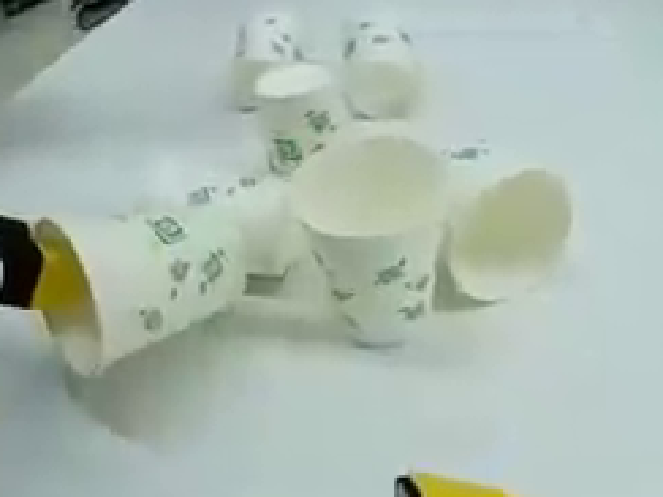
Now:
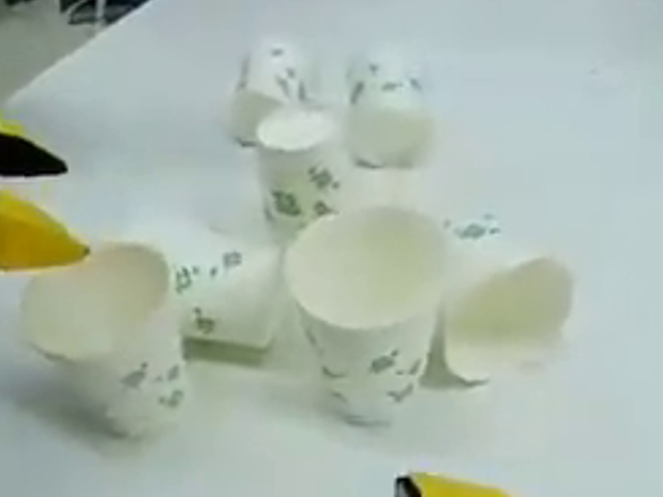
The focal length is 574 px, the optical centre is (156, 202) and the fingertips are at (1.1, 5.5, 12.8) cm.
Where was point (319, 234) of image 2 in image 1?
[319, 163]
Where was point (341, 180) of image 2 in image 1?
[338, 124]
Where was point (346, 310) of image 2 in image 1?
[351, 224]
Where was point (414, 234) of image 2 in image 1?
[411, 157]
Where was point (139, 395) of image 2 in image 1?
[157, 335]
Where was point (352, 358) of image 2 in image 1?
[360, 273]
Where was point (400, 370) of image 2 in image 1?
[409, 284]
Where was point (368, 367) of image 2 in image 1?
[376, 280]
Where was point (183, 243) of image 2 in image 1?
[191, 197]
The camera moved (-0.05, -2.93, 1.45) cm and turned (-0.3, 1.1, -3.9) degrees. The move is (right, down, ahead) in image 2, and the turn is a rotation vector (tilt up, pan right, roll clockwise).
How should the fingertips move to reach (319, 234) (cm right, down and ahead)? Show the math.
Same point in image 1: (319, 163)
Lens distortion: small
With the camera's turn undone = (319, 163) rotated by (0.3, -1.1, 3.9) degrees = (310, 171)
Shift in y = 171 - 234 = -63 px
Pixels from centre = 171 - 202 = -31 px
Depth = (focal length * move down - pixels from centre * move ahead) / shift = (574 * (-2.93) - (-31) * 1.45) / (-63) = (-1681.82 - (-44.95)) / (-63) = -1636.87 / (-63) = 26.0 cm
Right of the camera: about 7.6 cm
Down from the camera: about 1.5 cm
From the fingertips = (right, down, depth) - fingertips = (7.6, 1.5, 26.0) - (1.1, 5.5, 12.8) = (6.5, -4.0, 13.2) cm
Between the fingers? no
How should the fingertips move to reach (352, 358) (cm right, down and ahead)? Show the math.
Same point in image 1: (360, 273)
Lens distortion: too large to triangulate
Estimated depth: about 21.9 cm
Right of the camera: about 8.0 cm
Down from the camera: about 6.4 cm
From the fingertips = (right, down, depth) - fingertips = (8.0, 6.4, 21.9) - (1.1, 5.5, 12.8) = (6.9, 0.9, 9.1) cm
Between the fingers? no
